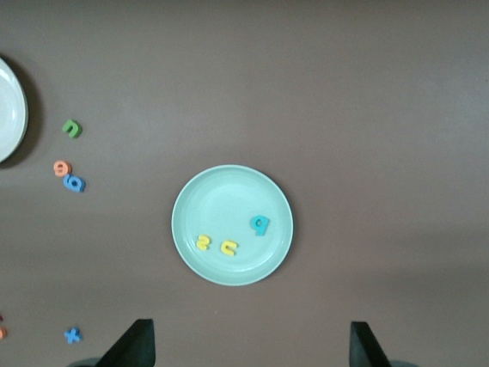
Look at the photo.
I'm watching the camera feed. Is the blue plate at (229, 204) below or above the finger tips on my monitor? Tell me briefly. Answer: The blue plate at (229, 204) appears above the finger tips in the photo.
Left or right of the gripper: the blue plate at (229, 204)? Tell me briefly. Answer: Pretty sure it's left.
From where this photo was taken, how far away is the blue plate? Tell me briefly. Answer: Somewhere near 55.3 cm.
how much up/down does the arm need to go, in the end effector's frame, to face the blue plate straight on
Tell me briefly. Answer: Around 2.0 cm up, I think.
